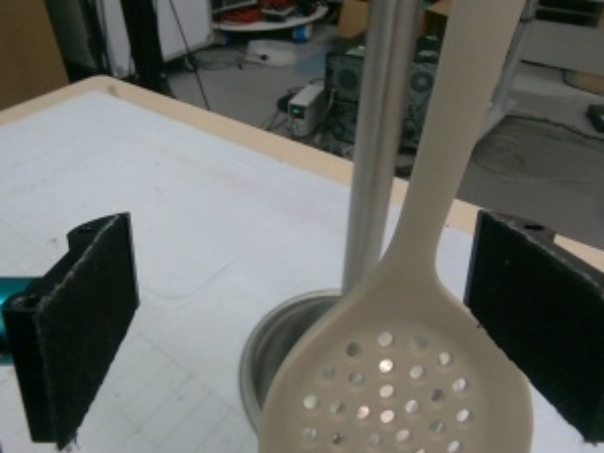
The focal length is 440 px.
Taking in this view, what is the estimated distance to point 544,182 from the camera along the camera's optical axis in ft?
5.326

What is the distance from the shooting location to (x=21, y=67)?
174.4 cm

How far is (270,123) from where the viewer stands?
78.43 inches

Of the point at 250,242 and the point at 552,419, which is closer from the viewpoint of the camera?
the point at 552,419

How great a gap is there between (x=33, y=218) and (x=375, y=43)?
413 millimetres

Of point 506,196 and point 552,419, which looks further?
point 506,196

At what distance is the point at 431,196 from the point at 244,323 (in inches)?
9.47

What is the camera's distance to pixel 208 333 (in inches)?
12.92

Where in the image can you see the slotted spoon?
(399, 381)

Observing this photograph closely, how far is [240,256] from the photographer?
0.392m

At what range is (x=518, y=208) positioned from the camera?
150.8 cm

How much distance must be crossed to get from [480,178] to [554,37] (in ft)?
1.840

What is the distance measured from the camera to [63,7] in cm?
192.0

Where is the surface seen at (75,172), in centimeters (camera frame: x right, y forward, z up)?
(-27.2, 49.8, 6.5)

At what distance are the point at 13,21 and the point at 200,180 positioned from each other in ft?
5.762

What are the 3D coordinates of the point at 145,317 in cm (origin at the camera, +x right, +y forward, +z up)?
(-12.4, 33.8, -7.2)

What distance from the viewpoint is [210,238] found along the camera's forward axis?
41.1cm

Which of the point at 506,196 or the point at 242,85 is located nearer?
the point at 506,196
